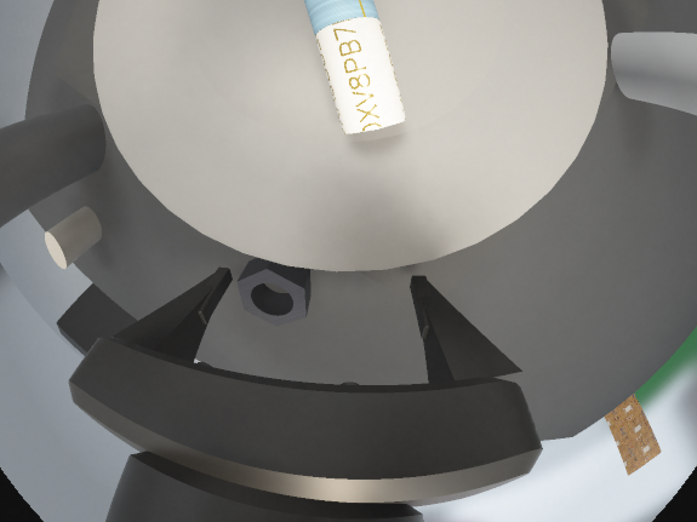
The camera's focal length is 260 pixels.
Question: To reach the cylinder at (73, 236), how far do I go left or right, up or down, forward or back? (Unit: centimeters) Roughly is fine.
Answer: Left: 15 cm; up: 3 cm; back: 2 cm

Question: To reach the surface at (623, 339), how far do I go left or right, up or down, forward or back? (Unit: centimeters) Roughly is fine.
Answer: Right: 37 cm; down: 13 cm; forward: 1 cm

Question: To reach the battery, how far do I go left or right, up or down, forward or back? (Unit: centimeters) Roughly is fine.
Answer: Right: 2 cm; up: 10 cm; back: 2 cm

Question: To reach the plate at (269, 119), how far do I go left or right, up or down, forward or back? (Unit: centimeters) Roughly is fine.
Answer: Left: 2 cm; up: 7 cm; forward: 0 cm

